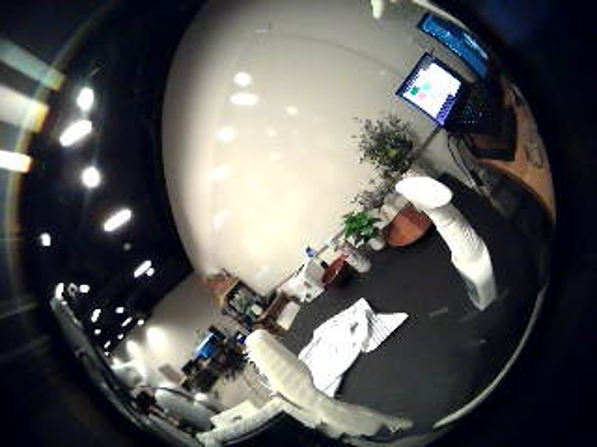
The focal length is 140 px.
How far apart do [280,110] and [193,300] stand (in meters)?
6.57

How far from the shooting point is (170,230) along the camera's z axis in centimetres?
346.9

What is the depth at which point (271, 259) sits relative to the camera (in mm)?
1479

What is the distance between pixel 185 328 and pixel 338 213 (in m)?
6.31

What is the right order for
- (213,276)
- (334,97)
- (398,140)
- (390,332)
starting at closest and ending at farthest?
(390,332), (398,140), (334,97), (213,276)

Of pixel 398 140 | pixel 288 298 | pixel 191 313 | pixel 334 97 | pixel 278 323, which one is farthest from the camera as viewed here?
pixel 191 313

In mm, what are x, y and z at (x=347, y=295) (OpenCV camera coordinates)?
(232, 338, 584)

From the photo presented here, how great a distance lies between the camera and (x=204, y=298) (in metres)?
4.56

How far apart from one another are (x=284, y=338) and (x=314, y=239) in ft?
2.35

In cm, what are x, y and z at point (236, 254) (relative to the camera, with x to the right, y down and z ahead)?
(-85.2, 46.6, 188.0)

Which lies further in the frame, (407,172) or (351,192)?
(351,192)

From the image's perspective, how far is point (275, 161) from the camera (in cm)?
89.2

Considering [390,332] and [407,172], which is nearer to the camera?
[390,332]

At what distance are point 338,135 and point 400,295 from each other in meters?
0.73

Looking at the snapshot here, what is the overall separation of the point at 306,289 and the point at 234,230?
1.12m

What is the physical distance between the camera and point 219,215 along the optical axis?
1591 mm

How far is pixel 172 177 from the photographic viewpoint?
207.6 cm

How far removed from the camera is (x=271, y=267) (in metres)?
1.56

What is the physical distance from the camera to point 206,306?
14.362ft

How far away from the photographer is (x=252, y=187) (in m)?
1.10

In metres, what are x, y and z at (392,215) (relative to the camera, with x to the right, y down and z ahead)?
(0.468, -0.029, 0.616)

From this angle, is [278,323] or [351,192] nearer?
[351,192]

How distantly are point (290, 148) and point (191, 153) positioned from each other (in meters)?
1.46
